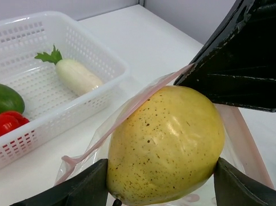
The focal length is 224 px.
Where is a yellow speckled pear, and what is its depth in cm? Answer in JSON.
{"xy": [165, 144], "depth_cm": 11.8}
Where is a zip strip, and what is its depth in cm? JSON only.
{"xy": [141, 102], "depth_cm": 13.0}
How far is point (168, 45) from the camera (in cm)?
68.1
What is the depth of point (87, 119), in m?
0.457
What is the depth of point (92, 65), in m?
0.485
